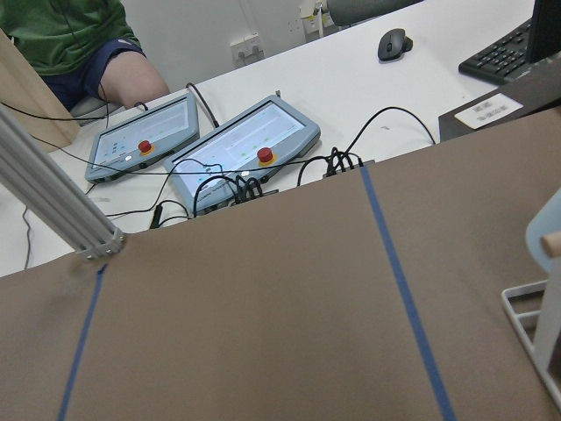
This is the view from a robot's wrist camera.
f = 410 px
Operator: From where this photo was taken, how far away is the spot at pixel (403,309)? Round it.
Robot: Around 16 inches.
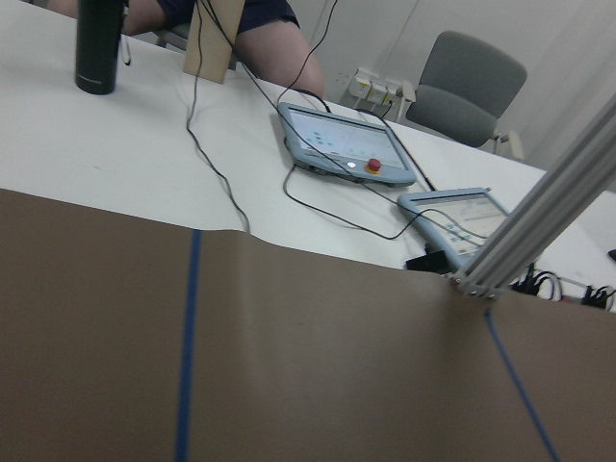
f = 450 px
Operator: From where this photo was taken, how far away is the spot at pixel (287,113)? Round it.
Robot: Around 37 inches.
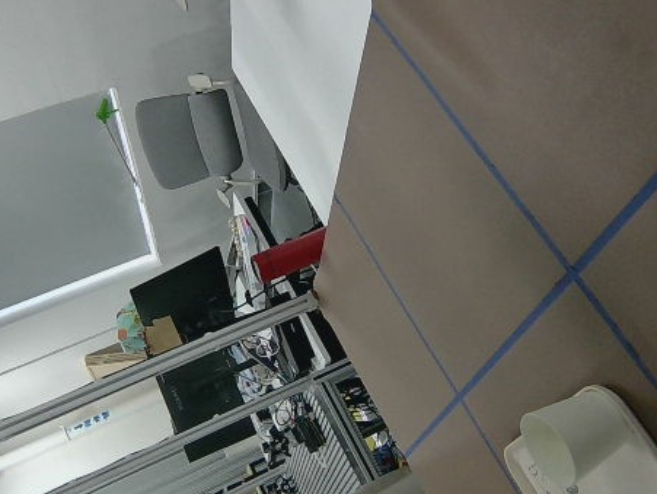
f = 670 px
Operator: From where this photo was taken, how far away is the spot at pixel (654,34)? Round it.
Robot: Around 19 inches.
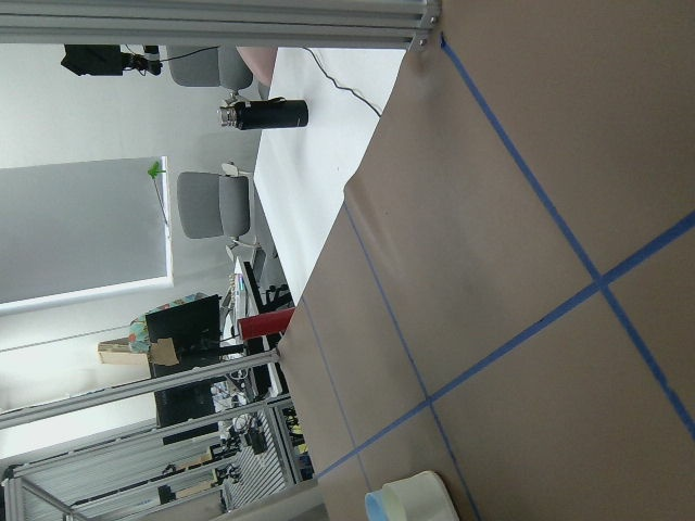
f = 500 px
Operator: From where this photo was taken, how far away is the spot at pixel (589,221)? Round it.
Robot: Around 19 inches.
